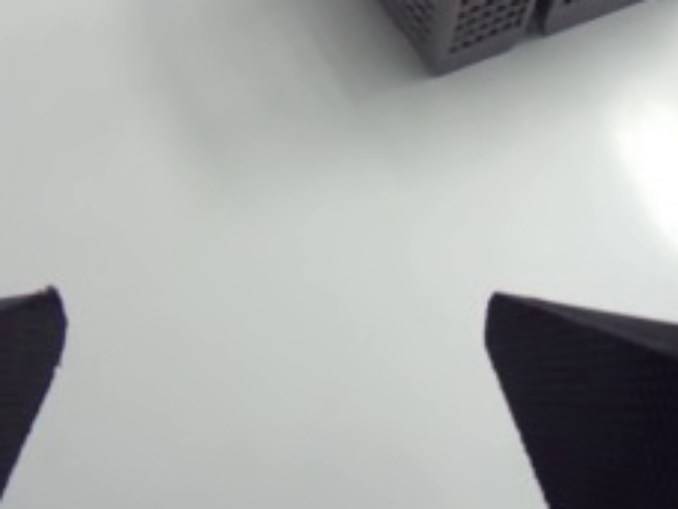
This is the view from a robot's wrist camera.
Q: State how much farther from the camera pixel [515, 120] is than pixel [504, 495].
[a] 8.6 cm
[b] 4.8 cm
A: b
Q: Estimate depth: pixel [159, 424].
[a] 25.4 cm
[b] 52.5 cm
A: a
Q: Find the distance between pixel [408, 221] and pixel [504, 495].
[a] 21.1 cm
[b] 6.7 cm
[c] 11.9 cm
[d] 3.8 cm
A: c
Q: Q: distance between pixel [156, 355] and pixel [159, 424]?
[a] 2.8 cm
[b] 11.3 cm
[c] 5.6 cm
[d] 1.4 cm
A: a
Q: Guess how far pixel [156, 355] is from the lens.
[a] 40.7 cm
[b] 26.3 cm
[c] 16.9 cm
A: b
Q: What is the depth value of pixel [408, 221]?
[a] 15.0 cm
[b] 28.1 cm
A: b
Q: Compute the depth of pixel [596, 459] in camera coordinates.
[a] 8.1 cm
[b] 12.2 cm
[c] 18.4 cm
A: a
Q: What depth does the camera see pixel [504, 403] at?
[a] 3.6 cm
[b] 13.4 cm
[c] 6.9 cm
[d] 25.9 cm
A: d
